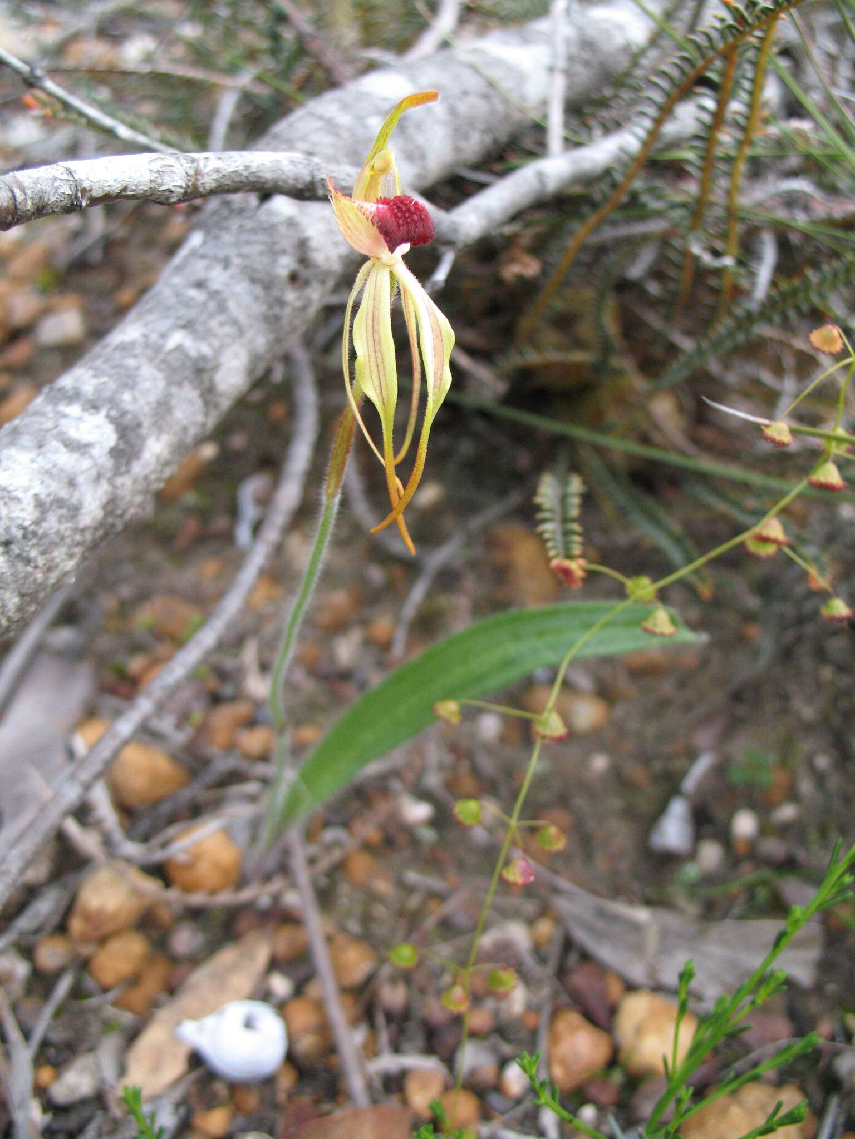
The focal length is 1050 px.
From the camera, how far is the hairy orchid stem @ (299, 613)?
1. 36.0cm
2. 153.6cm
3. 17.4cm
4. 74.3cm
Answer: 3
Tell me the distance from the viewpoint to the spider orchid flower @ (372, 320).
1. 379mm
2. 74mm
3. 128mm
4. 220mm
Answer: 3
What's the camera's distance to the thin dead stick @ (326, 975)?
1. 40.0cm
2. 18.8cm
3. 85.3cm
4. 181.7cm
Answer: 2
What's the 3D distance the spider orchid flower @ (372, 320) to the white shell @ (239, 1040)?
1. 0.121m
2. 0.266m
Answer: 1
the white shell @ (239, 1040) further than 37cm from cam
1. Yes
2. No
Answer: 2
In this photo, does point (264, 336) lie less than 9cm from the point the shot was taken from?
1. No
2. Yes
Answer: 1
